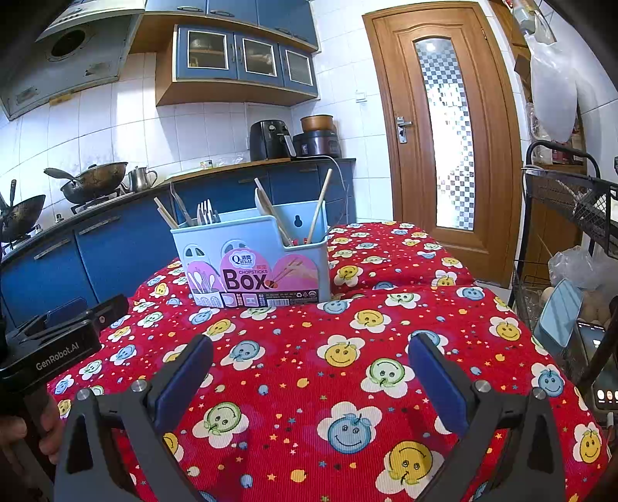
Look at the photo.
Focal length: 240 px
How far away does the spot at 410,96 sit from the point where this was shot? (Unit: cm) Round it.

108 centimeters

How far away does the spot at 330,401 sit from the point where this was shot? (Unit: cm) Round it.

14 centimeters

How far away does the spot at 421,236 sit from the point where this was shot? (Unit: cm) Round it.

43 centimeters

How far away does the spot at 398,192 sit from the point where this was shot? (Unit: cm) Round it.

142 centimeters

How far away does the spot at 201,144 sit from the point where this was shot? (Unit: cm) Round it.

117 centimeters

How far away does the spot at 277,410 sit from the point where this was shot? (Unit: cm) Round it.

14 centimeters

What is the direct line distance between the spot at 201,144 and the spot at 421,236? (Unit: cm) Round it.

133 centimeters

